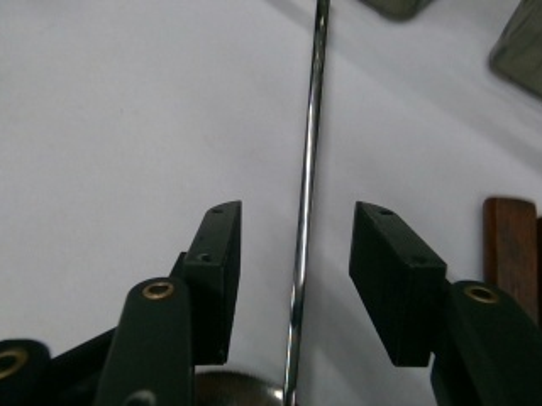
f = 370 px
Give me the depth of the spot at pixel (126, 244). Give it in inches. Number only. 5.7
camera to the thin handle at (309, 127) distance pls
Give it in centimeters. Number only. 15.8
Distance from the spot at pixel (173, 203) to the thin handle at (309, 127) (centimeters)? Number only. 6.6
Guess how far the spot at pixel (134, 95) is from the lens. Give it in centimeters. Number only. 17.6
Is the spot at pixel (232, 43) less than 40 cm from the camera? Yes.
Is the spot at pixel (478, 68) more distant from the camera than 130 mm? Yes.
